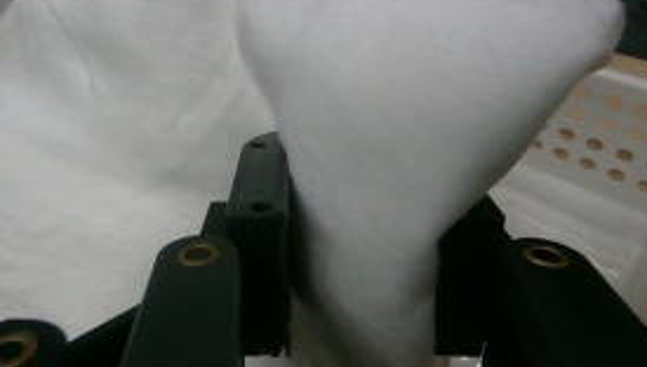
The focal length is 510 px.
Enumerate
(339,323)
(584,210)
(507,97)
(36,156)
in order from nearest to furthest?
(507,97), (339,323), (36,156), (584,210)

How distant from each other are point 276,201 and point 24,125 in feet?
0.34

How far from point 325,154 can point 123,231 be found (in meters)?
0.05

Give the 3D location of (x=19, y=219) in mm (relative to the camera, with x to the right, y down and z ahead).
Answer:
(-80, 10, 130)

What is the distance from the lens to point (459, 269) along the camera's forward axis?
0.08m

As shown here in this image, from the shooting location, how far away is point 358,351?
0.09m

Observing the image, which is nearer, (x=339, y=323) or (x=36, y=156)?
(x=339, y=323)

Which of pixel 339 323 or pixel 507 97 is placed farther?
pixel 339 323

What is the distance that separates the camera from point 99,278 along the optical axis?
0.10 metres

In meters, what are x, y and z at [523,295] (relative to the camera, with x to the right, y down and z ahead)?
(0.024, 0.013, 0.064)

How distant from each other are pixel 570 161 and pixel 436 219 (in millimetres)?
262

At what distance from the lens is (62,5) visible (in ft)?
0.44

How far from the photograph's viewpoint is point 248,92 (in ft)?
0.30

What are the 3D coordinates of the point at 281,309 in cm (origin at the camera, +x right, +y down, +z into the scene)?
(-0.6, 1.8, 7.4)

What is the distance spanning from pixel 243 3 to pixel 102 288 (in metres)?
0.06

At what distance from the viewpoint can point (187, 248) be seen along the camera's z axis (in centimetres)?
6.5

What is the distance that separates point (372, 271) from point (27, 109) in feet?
0.38

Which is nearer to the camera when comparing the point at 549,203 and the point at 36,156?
the point at 36,156

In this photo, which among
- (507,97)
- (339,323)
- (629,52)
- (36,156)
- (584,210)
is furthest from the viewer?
(629,52)

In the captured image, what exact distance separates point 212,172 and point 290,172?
0.079ft

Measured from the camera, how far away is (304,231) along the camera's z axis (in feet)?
0.27

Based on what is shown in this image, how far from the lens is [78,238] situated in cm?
10.3

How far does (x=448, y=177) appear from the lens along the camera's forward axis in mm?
68
